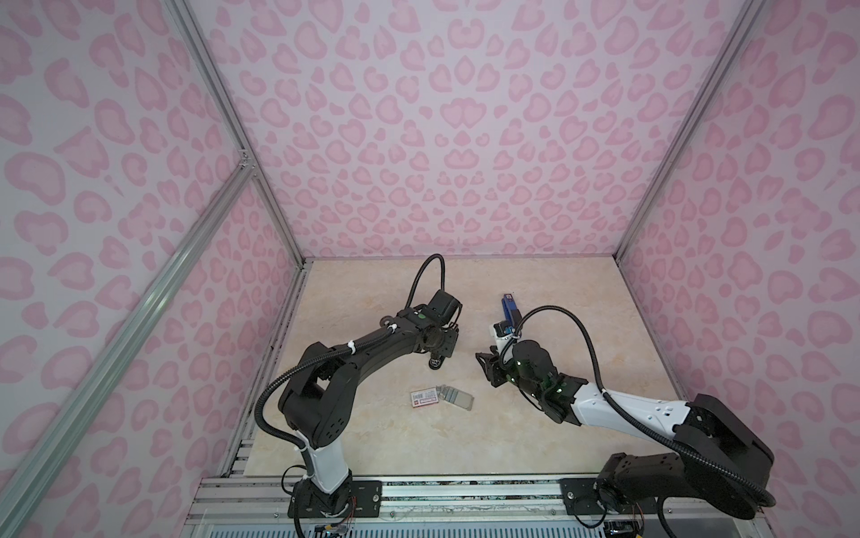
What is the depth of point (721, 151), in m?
0.822
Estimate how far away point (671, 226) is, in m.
1.010
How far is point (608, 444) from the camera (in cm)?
82.8
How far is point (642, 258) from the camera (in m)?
1.157
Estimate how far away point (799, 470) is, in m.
0.661
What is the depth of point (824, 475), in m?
0.620
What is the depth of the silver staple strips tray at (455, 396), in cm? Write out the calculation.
Opposite edges: (436, 390), (474, 402)
Actual size ≈ 10.7 cm
Size in pixels = √((474 - 436)² + (402 - 390)²) = 40 px
Focal length ≈ 340 px
Depth = focal length × actual size / size in pixels = 340 × 10.7 / 40 = 90.9 cm
